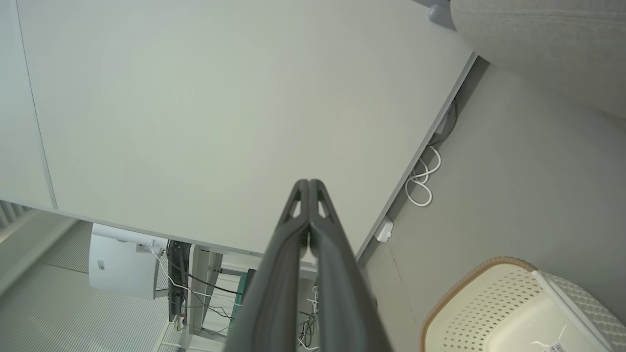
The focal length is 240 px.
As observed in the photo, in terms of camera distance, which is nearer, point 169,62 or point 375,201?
point 169,62

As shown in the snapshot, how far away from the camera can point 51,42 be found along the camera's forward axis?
561 millimetres

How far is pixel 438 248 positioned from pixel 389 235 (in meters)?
0.268

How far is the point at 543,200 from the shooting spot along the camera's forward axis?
0.459 m

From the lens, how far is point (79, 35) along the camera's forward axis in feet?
1.833

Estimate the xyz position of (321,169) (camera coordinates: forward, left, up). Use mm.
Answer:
(800, -32, 16)

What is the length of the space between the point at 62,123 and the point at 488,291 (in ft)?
3.752

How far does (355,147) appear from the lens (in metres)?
0.762

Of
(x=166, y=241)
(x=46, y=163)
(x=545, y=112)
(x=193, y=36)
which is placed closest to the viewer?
(x=545, y=112)

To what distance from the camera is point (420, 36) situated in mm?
607

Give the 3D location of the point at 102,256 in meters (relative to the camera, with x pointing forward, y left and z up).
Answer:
(0.986, 0.890, -0.351)

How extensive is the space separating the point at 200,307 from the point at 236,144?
1.238 meters

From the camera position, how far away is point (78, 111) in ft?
2.153

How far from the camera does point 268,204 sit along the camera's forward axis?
0.866m

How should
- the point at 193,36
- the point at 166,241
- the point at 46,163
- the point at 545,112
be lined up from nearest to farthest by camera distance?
the point at 545,112, the point at 193,36, the point at 46,163, the point at 166,241

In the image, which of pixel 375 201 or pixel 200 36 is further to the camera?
pixel 375 201

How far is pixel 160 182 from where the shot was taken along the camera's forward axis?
0.798 m

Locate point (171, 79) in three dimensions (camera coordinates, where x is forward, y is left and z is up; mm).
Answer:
(631, 376, 256)

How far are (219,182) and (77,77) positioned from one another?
472mm

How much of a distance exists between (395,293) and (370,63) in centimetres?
75.7

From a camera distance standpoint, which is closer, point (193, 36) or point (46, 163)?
point (193, 36)

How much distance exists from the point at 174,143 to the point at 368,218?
0.717m

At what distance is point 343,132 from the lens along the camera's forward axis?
2.408ft
